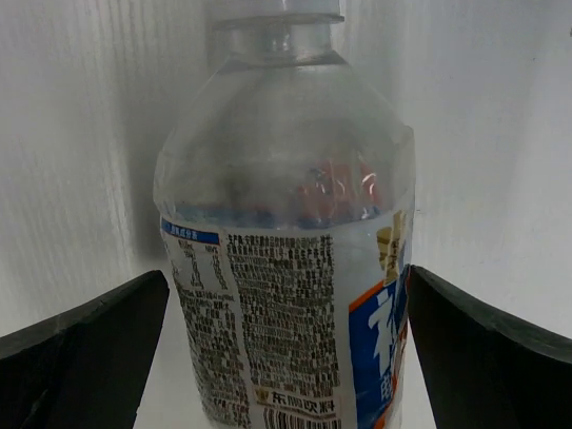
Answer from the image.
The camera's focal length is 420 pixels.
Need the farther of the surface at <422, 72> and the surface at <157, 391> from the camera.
The surface at <157, 391>.
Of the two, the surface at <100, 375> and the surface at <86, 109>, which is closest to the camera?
The surface at <100, 375>.
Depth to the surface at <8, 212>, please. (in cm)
15.3 cm.
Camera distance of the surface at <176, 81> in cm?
14.0 cm.
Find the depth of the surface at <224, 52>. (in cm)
13.8 cm.
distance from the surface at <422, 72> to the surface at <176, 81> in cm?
8.5 cm.
